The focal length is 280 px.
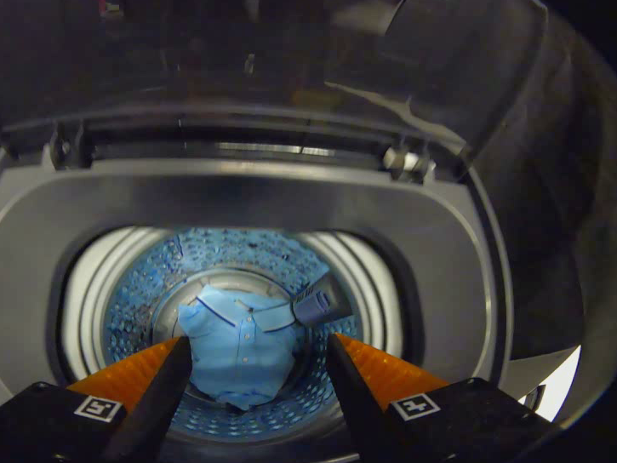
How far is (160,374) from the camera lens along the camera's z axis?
94 millimetres

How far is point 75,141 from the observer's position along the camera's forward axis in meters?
0.10

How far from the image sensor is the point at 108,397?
0.07 m

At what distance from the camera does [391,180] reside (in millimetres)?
150

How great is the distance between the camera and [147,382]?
85 millimetres

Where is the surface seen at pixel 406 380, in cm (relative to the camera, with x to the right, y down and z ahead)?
(4.5, 7.1, 9.8)

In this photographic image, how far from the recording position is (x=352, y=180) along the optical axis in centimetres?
14.3

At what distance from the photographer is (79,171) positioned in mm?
101

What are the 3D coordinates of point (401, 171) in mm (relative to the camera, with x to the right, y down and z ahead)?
(54, -38, 150)

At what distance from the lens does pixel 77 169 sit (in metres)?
0.10

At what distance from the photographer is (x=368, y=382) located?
10.0 cm
